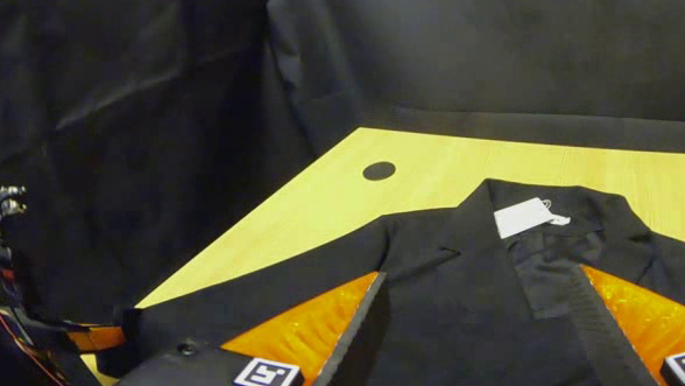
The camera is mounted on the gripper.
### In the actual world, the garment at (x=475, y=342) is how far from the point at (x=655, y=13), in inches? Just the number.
25.8

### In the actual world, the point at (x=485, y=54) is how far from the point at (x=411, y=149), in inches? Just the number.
10.9

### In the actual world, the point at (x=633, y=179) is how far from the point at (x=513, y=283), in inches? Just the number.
10.5

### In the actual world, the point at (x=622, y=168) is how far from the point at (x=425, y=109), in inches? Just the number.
19.7

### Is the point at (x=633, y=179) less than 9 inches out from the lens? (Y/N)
N

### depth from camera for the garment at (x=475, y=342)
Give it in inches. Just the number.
11.8

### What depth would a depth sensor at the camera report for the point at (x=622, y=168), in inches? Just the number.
17.4

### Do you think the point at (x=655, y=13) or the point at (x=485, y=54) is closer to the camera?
point at (x=655, y=13)

